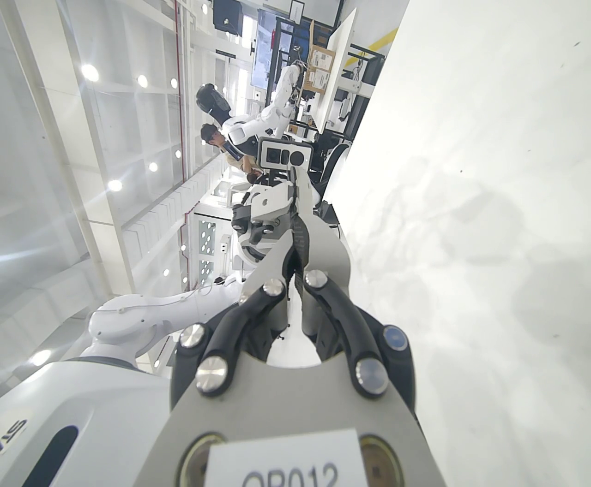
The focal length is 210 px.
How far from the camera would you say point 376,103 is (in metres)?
0.404

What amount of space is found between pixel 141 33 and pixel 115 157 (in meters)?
2.072

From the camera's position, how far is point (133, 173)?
3.721 m

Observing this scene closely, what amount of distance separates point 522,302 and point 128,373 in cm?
51.9

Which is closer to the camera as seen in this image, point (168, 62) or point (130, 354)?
point (130, 354)

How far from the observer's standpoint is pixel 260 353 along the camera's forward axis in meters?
0.078

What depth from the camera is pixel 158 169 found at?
4.240 metres

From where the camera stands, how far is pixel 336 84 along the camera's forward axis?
1.086 metres

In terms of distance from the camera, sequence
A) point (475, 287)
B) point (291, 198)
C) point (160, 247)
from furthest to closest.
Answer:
point (160, 247) → point (475, 287) → point (291, 198)

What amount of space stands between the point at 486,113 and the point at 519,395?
0.701 ft

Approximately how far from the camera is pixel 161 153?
4246 millimetres

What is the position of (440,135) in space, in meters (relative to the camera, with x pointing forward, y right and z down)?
(0.230, 0.146, -0.104)

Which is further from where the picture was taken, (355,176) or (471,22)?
(355,176)

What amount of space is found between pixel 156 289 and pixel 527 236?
589.5 cm

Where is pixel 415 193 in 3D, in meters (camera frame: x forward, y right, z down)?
(0.255, 0.132, -0.045)

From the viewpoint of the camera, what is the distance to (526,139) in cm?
14.9

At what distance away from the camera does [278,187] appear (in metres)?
0.147

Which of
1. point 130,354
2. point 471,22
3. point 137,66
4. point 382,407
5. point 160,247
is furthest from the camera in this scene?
point 160,247

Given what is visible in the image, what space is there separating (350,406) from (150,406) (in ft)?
1.365

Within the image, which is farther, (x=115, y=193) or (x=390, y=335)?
(x=115, y=193)

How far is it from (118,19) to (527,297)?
5080 mm

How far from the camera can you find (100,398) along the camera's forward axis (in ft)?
0.960

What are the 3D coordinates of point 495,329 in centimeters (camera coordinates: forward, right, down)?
(14.6, 13.2, 7.1)
